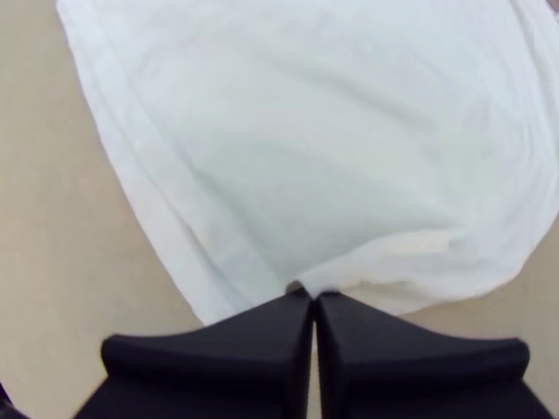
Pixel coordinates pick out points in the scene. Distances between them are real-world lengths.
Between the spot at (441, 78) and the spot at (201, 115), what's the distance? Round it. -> About 19 centimetres, straight-line.
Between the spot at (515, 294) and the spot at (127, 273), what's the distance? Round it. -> About 29 centimetres, straight-line.
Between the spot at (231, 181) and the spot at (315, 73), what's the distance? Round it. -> About 9 centimetres, straight-line.
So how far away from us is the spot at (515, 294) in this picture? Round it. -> 19 centimetres, roughly.
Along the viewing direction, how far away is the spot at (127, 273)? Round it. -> It's roughly 16 centimetres from the lens.
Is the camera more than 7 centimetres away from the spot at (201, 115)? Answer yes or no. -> Yes
